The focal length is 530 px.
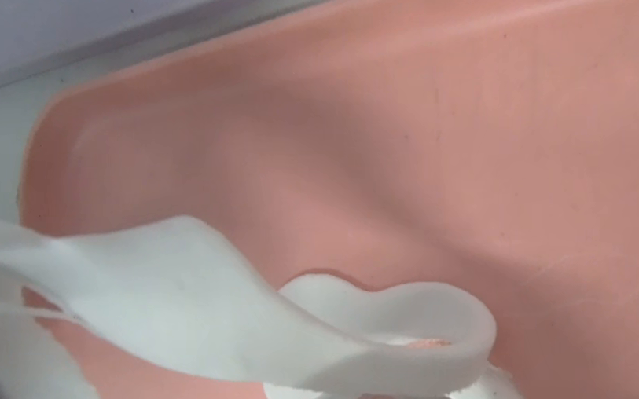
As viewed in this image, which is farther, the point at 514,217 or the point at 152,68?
the point at 152,68

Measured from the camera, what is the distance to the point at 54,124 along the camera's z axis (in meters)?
0.230

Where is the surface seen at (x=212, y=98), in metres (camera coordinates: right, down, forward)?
(-0.030, -0.027, 0.186)

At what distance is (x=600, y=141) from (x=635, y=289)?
1.21 inches

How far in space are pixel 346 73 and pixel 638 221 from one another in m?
0.085

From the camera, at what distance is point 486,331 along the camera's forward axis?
116mm

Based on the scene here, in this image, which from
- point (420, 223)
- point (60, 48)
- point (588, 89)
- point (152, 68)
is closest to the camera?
point (588, 89)

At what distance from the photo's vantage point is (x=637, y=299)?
9.7 cm

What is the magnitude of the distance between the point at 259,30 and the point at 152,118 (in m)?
0.058

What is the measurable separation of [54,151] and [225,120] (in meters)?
0.086

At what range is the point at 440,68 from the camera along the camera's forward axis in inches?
5.31

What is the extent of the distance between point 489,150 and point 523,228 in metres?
0.020

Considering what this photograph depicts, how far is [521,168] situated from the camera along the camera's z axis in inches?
4.63

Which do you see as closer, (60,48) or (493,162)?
(493,162)

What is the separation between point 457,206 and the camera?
0.413ft

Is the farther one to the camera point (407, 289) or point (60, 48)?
point (60, 48)

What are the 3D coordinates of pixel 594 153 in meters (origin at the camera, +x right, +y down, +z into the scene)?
(0.059, -0.010, 0.108)

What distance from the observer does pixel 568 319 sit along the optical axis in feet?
0.346

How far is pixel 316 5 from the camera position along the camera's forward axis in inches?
6.49

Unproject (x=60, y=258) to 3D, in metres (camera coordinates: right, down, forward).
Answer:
(-0.042, 0.011, 0.103)

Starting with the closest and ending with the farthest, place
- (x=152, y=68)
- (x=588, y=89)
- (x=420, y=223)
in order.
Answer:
(x=588, y=89)
(x=420, y=223)
(x=152, y=68)

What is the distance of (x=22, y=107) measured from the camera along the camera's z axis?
26.1 centimetres

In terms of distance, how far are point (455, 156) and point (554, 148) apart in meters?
0.024
